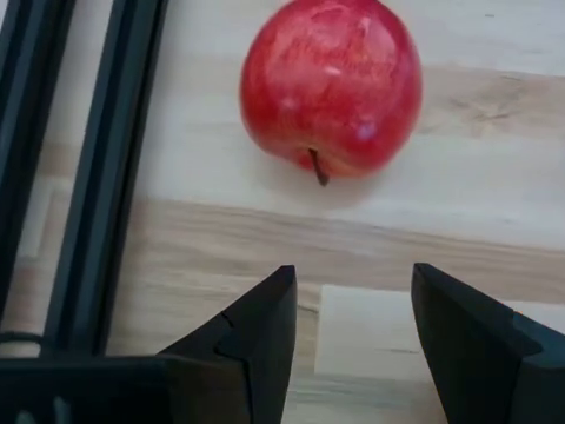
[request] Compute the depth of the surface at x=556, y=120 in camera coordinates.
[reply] It's 20.4cm away.
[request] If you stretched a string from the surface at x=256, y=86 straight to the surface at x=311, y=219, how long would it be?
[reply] Somewhere around 7.9cm.
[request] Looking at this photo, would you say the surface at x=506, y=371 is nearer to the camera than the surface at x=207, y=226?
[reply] yes
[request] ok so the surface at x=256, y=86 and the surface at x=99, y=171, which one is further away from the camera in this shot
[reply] Looks like the surface at x=99, y=171.
